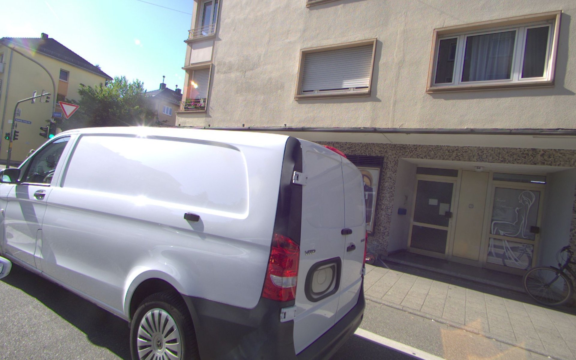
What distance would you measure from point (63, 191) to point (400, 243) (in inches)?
292

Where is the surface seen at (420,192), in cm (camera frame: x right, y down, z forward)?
(365, 11, 825)

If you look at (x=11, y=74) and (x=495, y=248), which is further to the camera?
(x=11, y=74)

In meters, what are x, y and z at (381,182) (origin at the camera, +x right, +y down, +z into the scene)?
(2.34, -0.12, 7.49)

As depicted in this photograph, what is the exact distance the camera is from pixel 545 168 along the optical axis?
20.1 feet

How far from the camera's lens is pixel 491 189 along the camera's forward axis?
7.42 meters

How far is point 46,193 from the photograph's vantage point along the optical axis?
10.1 feet

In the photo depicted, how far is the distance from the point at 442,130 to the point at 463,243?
293 cm

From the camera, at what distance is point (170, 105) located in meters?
46.8

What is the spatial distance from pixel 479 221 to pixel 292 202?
7.56 meters

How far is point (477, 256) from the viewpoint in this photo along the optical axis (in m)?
7.50

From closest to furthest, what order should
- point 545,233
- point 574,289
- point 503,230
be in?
point 574,289, point 545,233, point 503,230

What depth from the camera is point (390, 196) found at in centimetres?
739

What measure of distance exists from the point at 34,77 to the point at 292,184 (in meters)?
42.9

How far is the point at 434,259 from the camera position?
7.86 meters

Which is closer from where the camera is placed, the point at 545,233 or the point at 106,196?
the point at 106,196

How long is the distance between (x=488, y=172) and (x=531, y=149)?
4.78 ft

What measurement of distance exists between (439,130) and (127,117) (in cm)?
3335

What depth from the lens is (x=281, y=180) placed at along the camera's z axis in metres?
1.73

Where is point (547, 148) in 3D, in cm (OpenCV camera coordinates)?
(515, -75, 589)

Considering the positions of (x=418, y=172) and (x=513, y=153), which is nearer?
(x=513, y=153)

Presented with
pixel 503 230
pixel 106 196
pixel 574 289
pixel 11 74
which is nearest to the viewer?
pixel 106 196

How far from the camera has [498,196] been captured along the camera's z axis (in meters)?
7.35
